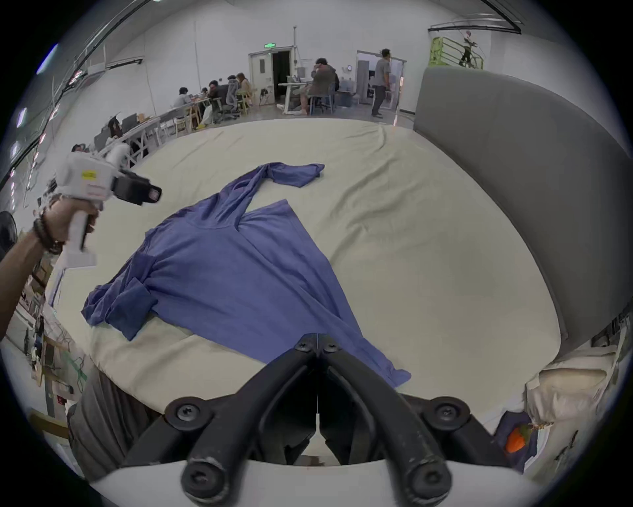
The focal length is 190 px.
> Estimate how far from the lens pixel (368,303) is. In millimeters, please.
262
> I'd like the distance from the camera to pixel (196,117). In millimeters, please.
3269
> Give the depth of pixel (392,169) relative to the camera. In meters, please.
0.537
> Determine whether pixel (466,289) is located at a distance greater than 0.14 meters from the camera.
yes
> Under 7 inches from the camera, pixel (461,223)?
no
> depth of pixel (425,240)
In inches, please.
13.5
